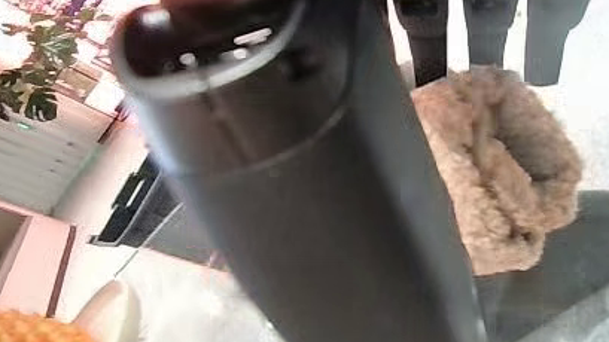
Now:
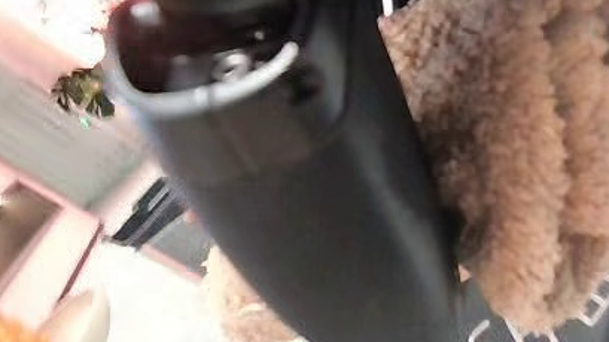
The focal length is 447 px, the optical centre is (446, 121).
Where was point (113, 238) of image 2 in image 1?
[98, 239]
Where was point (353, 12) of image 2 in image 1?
on the gripper
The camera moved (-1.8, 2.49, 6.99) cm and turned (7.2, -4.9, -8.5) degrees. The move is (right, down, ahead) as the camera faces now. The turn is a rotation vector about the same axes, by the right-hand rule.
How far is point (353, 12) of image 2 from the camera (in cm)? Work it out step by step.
Same point in image 1: it moves with the camera, so can't triangulate
Depth by eye ~ 6.1 cm
